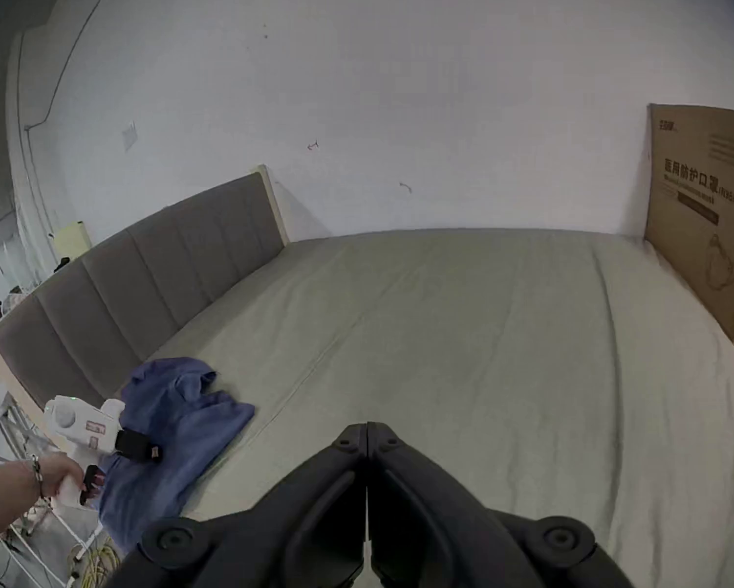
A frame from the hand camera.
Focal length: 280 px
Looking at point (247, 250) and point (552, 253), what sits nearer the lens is point (552, 253).
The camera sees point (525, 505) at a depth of 205 millimetres.
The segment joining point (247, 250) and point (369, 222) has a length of 491 millimetres.
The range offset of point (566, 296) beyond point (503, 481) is 256 millimetres.
